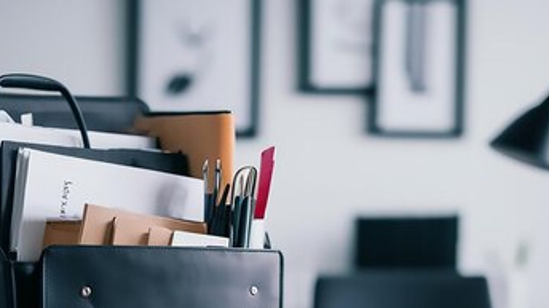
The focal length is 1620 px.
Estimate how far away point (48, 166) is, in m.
1.550
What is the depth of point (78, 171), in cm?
157.4
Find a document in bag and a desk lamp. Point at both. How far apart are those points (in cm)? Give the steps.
Document in bag: pixel (91, 185), depth ~ 158.5 cm
Desk lamp: pixel (548, 154), depth ~ 264.0 cm
Difference in the image plane ~ 63.1 cm
Depth difference = 264.0 - 158.5 = 105.5 cm
Distance = sqrt(difference in the image plane**2 + depth difference**2) = sqrt(63.1**2 + 105.5**2) = 122.9 cm
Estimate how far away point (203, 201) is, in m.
1.646
